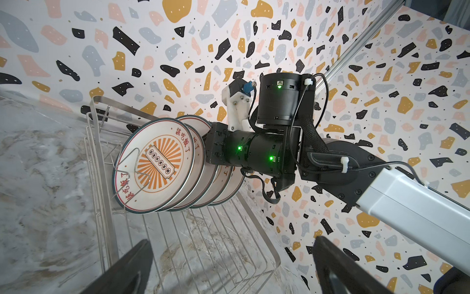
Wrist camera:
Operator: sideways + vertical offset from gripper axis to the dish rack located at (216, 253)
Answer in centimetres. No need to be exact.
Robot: It's 4 centimetres to the left and 29 centimetres down.
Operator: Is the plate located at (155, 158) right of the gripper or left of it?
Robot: Hmm, left.
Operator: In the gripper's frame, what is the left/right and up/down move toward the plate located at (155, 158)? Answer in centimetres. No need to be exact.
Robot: The in-plane displacement from the gripper axis to the plate located at (155, 158) amounts to 15 centimetres to the left and 7 centimetres down.
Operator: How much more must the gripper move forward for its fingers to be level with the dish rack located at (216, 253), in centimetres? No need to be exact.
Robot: 19 centimetres from the fingertips.
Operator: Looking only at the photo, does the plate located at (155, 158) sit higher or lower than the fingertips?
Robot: In the photo, the plate located at (155, 158) appears higher than the fingertips.
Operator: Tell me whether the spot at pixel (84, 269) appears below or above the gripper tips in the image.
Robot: The spot at pixel (84, 269) appears below the gripper tips in the image.
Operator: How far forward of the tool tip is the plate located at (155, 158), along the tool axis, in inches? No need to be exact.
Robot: The plate located at (155, 158) is 9 inches ahead.
